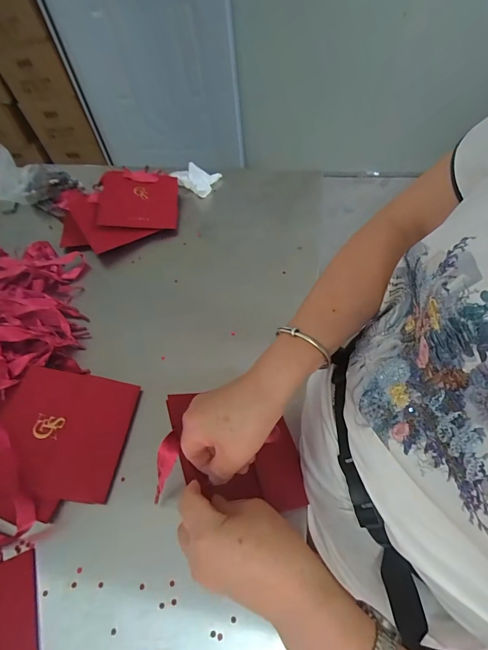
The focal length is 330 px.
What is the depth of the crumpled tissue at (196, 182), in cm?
70.7
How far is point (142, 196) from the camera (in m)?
0.645
